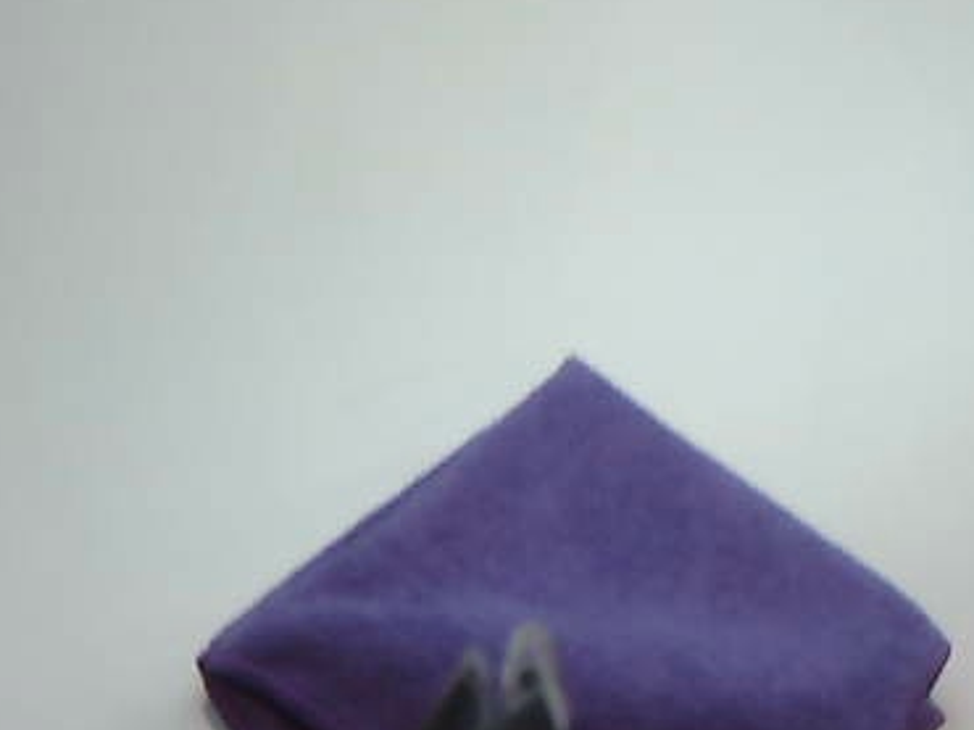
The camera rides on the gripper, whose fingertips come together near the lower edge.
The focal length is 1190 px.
the cloth at 590,620 approach depth from fingertips: 17 cm
